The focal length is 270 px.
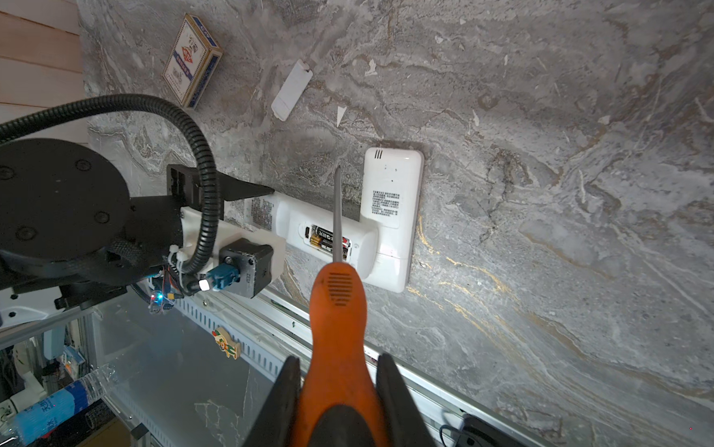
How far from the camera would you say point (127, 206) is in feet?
0.459

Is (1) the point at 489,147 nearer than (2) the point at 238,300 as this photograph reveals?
Yes

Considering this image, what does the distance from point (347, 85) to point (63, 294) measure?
1.357ft

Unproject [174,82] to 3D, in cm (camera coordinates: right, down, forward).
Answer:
(-24.4, -17.6, 33.8)

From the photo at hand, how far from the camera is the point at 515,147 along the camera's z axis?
224 mm

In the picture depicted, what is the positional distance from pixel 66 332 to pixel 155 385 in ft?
1.339

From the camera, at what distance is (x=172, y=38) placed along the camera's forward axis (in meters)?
0.350

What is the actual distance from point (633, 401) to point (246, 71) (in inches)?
18.08

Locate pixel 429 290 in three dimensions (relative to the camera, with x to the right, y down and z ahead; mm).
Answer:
(70, 61, 276)

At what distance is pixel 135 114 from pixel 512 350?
0.597 meters

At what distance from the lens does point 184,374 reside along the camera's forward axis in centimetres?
49.8

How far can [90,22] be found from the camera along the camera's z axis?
0.420 metres

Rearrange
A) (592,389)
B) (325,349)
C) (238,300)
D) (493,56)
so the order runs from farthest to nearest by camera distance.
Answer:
(238,300) → (592,389) → (493,56) → (325,349)

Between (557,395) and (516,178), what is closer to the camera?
(516,178)

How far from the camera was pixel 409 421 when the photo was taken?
0.068 meters

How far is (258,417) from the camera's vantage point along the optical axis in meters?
0.067

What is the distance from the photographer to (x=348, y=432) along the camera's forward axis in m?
0.065

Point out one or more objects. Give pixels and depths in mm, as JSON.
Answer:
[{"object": "orange screwdriver", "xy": [338, 314], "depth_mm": 94}]
